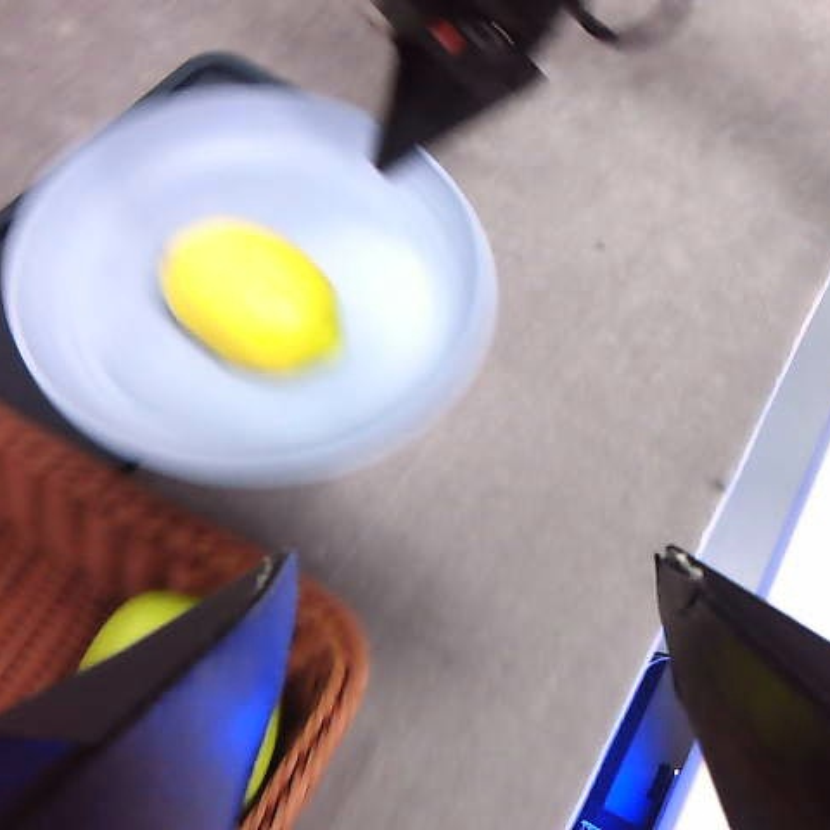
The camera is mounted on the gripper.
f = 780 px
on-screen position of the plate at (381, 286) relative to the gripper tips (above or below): above
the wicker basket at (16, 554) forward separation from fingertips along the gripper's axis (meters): 0.192
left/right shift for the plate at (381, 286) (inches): 2.0 to the left
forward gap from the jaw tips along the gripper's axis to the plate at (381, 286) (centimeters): 28.5
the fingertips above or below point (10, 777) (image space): above
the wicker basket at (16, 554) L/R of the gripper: left
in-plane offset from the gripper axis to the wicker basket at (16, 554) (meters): 0.206 to the left, 0.109 down
